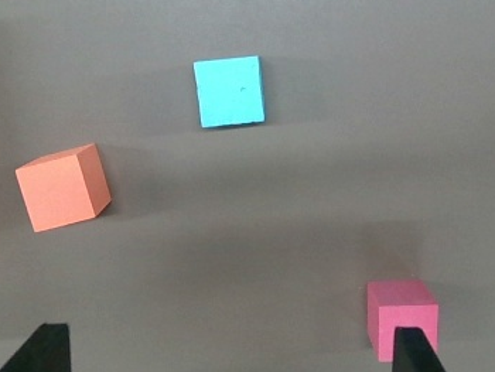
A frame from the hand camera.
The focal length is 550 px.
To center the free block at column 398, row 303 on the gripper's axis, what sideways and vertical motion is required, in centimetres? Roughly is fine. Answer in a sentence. To center the free block at column 398, row 303 on the tool axis, the gripper moves 14 cm right and 14 cm down.
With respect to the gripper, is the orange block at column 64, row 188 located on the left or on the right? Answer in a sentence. Compared with the jaws, the orange block at column 64, row 188 is off to the left.
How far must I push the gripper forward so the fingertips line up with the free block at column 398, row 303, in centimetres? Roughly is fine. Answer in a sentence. The axial distance from the jaws to the free block at column 398, row 303 is 36 cm.
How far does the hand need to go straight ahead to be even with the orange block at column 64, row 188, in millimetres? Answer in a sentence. In the pointing direction, the distance still to close between the jaws and the orange block at column 64, row 188 is 338 mm.
